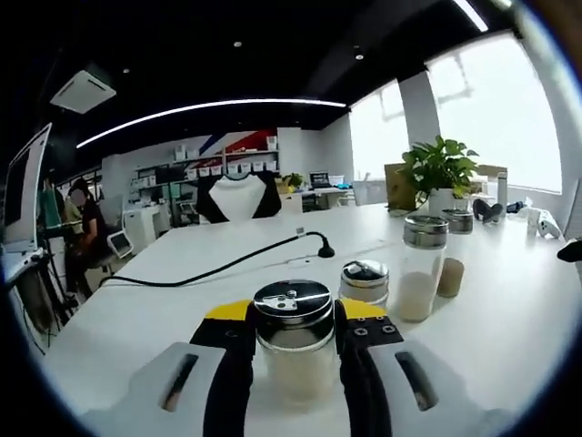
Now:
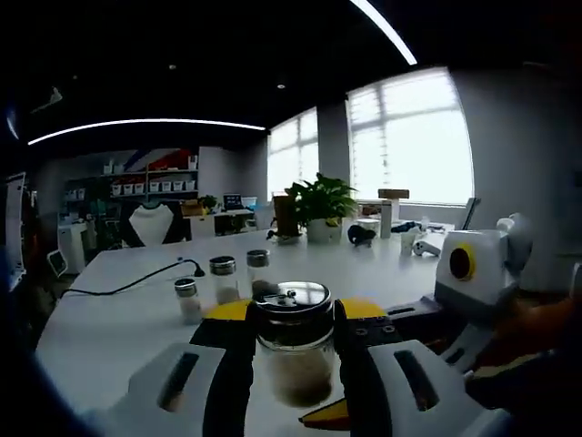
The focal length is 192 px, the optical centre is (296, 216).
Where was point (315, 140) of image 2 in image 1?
[401, 114]
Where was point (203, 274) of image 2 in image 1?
[332, 254]
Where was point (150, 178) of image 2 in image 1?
[228, 161]
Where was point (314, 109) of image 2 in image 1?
[395, 82]
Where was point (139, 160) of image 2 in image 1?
[214, 144]
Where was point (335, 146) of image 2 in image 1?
[423, 119]
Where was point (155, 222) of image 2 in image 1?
[243, 195]
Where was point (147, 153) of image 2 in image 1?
[222, 137]
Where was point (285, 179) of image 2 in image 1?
[373, 156]
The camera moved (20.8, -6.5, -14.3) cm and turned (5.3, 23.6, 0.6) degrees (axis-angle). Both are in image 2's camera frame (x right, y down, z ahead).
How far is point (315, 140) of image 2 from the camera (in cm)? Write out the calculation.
Match in image 1: (401, 114)
Lens distortion: too large to triangulate
Depth by eye ≈ 316.8 cm
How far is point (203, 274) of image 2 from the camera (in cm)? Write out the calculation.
Match in image 1: (332, 254)
Lens distortion: too large to triangulate
Depth by eye ≈ 54.0 cm
